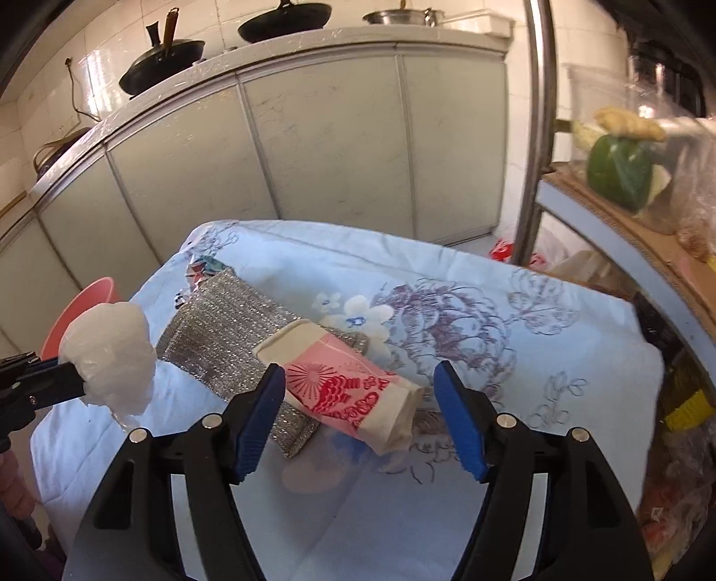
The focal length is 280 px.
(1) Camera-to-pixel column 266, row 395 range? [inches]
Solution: approx. 3.7 in
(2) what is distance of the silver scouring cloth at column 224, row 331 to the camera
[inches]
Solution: approx. 6.7 in
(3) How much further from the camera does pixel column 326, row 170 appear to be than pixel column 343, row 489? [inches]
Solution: approx. 21.5 in
